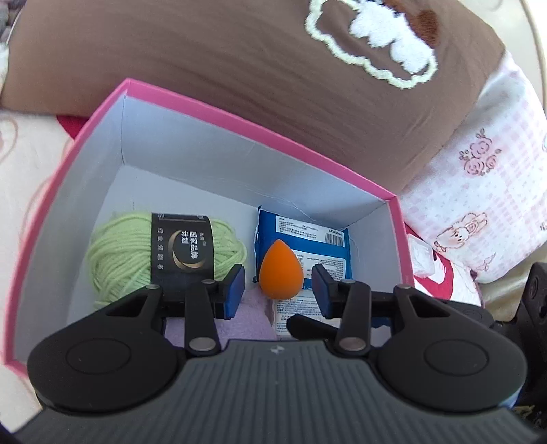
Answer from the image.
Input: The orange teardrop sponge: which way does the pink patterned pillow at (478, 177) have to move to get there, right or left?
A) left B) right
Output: A
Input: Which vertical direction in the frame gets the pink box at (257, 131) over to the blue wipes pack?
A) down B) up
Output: A
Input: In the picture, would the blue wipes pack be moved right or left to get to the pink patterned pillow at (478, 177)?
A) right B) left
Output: A
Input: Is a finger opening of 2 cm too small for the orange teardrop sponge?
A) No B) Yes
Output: B
